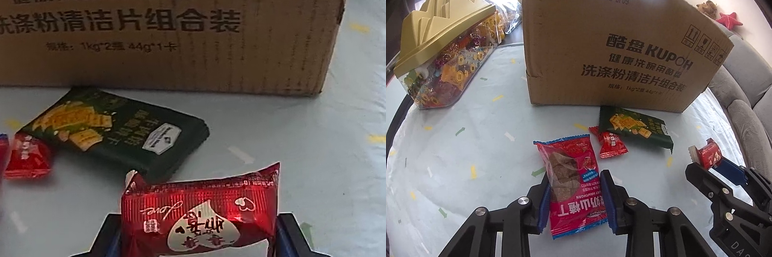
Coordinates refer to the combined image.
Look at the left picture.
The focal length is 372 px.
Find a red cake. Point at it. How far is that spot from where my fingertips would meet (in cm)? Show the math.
Where the fingertips would meet: pixel (201, 225), depth ≈ 12.9 cm
Red cake: pixel (200, 217), depth ≈ 10.3 cm
Forward = object depth − fingertip depth = 10.3 − 12.9 = -2.6 cm
Right of the fingertips ≈ -0.1 cm
Down from the fingertips ≈ -0.9 cm
Distance = √(forward² + right² + down²) = √((-2.6)² + (-0.1)² + (-0.9)²) = 2.8 cm
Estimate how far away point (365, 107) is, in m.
0.193
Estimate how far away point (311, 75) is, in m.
0.184
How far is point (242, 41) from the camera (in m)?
0.170
